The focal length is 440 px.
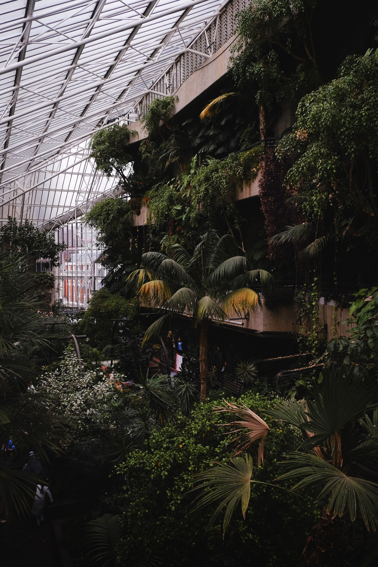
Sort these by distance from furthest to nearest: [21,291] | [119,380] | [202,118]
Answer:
[202,118]
[119,380]
[21,291]

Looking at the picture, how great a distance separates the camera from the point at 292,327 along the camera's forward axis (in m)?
10.4

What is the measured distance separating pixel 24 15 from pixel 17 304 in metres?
8.06

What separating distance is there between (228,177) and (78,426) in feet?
24.0

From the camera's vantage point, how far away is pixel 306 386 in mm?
7836

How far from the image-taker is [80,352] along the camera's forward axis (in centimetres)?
1429

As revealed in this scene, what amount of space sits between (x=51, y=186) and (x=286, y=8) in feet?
97.5

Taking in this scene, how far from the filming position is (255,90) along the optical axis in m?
12.2

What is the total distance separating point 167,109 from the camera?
16141 mm

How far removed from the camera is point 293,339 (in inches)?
418

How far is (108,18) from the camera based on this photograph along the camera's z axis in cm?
1119

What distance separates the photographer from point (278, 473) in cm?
428

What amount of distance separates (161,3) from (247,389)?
1102 centimetres

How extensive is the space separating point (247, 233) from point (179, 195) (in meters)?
2.97

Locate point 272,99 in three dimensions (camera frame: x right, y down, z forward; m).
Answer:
(1.99, -4.38, 10.52)

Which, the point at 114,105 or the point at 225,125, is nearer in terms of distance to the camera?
the point at 225,125

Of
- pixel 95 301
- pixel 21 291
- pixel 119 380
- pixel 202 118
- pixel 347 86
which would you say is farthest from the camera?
pixel 95 301

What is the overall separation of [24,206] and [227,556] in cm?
3546

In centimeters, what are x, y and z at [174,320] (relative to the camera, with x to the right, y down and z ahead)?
(-30, 73, 881)

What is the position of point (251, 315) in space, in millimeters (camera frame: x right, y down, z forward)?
(1584, 806, 11117)

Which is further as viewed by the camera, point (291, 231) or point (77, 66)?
point (77, 66)

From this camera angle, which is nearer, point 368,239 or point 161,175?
point 368,239

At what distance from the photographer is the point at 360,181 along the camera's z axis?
8594mm
